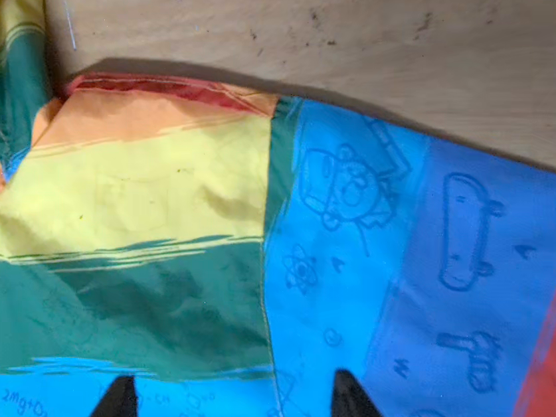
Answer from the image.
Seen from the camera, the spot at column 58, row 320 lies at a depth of 23 cm.
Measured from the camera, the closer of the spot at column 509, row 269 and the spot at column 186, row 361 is the spot at column 509, row 269.
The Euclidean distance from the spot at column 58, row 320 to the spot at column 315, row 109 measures 16 cm.
